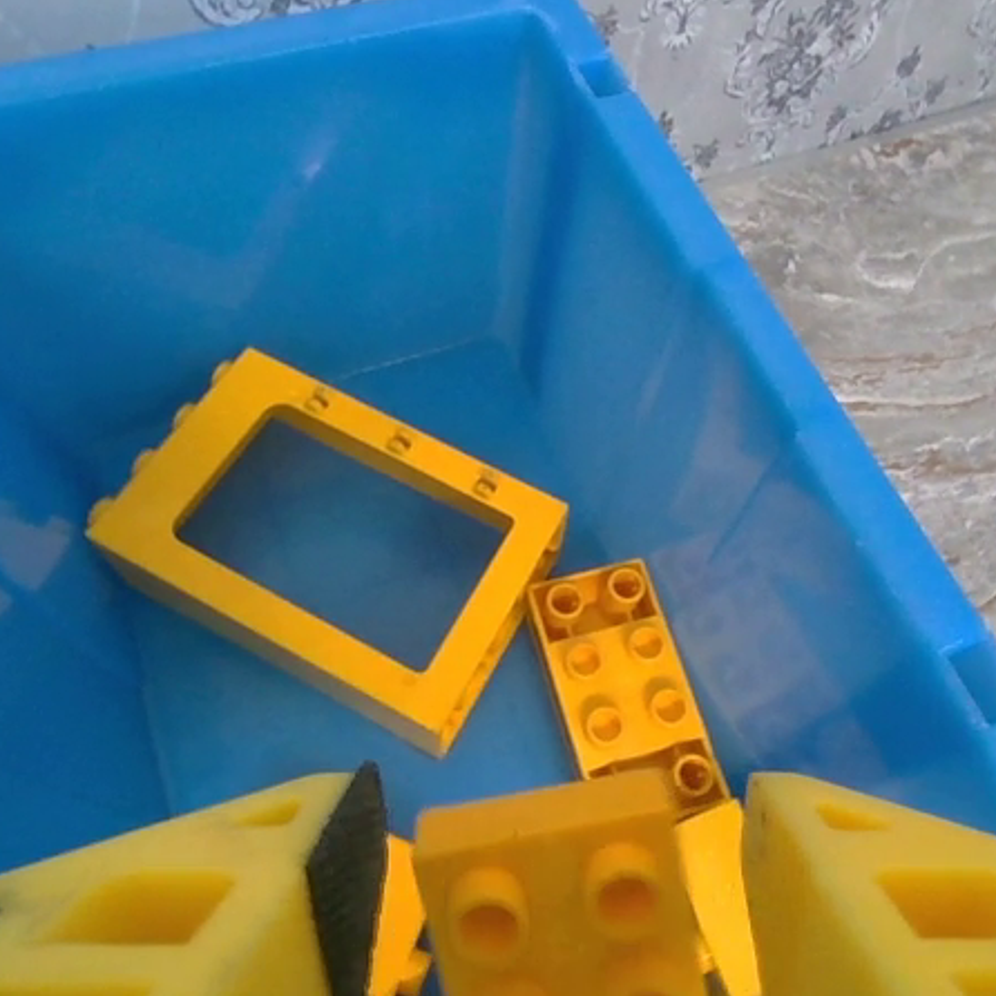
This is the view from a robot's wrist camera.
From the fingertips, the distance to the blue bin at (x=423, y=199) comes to 6.7 in.
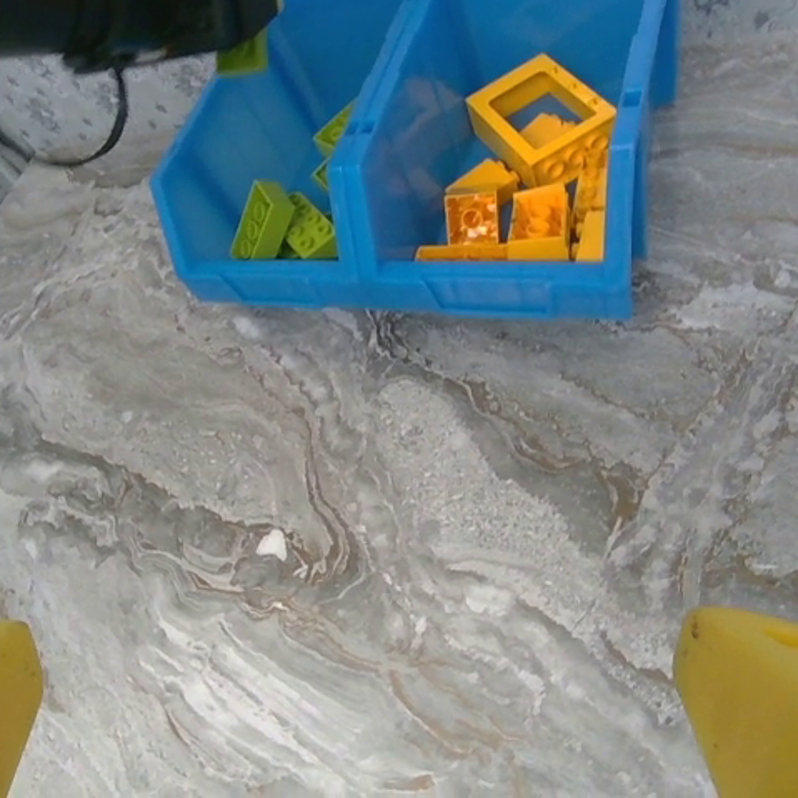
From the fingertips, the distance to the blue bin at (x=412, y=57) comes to 15.7 in.
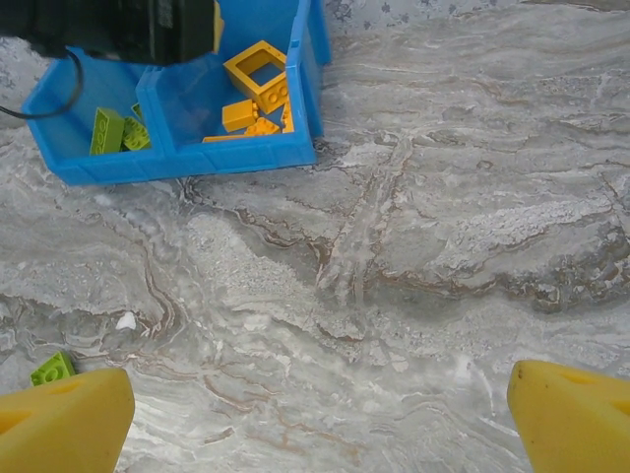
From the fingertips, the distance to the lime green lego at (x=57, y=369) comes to 13.9 in.
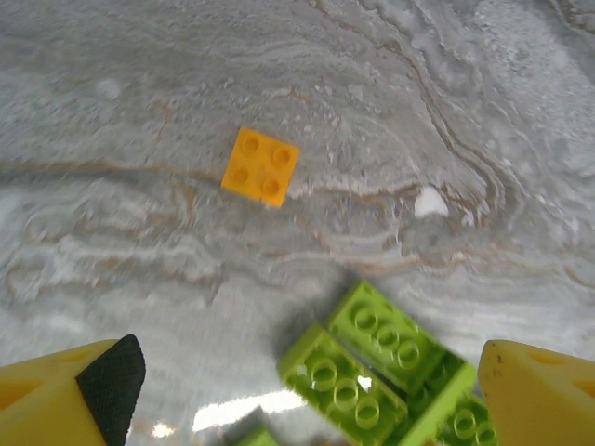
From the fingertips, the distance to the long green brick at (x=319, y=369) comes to 3.8 in.
